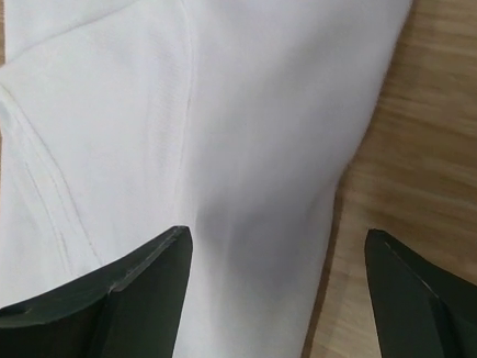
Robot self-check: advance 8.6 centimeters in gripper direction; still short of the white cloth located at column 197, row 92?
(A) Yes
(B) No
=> (B)
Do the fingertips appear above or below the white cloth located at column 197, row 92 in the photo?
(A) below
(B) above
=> (A)
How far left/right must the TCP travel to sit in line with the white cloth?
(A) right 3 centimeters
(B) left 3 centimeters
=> (B)
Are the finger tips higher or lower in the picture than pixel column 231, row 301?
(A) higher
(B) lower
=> (A)
